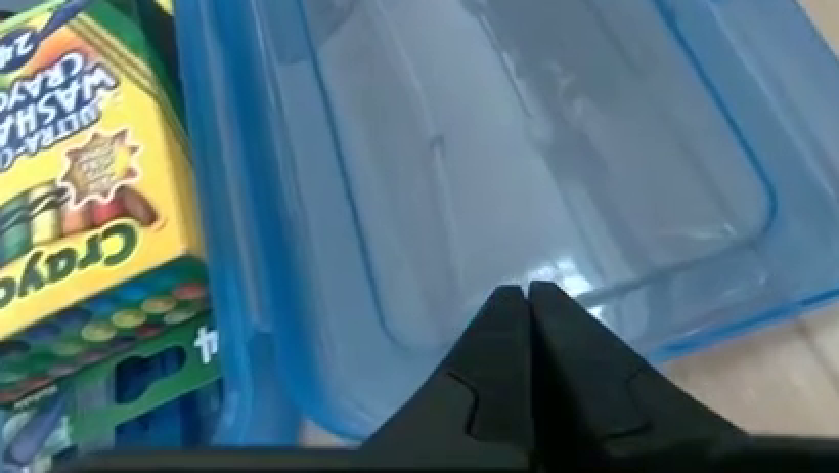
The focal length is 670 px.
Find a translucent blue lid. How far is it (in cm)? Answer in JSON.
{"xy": [535, 95], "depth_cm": 19.2}
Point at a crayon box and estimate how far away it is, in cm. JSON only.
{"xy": [58, 254], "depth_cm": 15.1}
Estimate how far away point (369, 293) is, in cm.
18.1
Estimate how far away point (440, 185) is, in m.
0.189
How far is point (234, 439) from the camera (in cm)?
13.8
